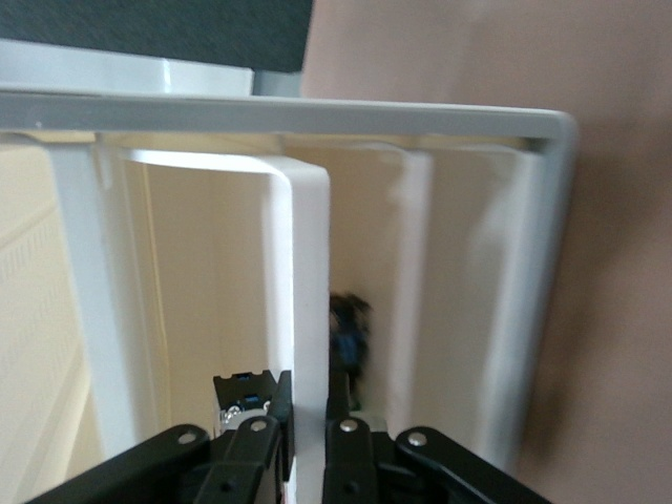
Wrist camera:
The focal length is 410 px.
**Need to know how much deeper the spot at pixel (562, 70) is than the spot at pixel (161, 119). Give it in cm. Tell me briefly.**
Roughly 8.5 cm farther from the camera.

**Checking: how far is the spot at pixel (271, 263) from the spot at pixel (562, 313)? Give it in cm. Tell me briefly.**
About 16.5 cm, straight-line.

**If you stretched a string from the spot at pixel (161, 119) straight to the spot at pixel (372, 391), how long would it be? Give it in cm. Tell me briefly.**
They're about 19.2 cm apart.

**Please tell me whether the spot at pixel (562, 313) or the spot at pixel (96, 458) is farther from the camera. Tell me briefly.**
The spot at pixel (96, 458) is more distant.

**How far into the scene is the spot at pixel (271, 263), counting from the camera? Give it in cm. Tell me briefly.**
Roughly 23.1 cm from the viewpoint.

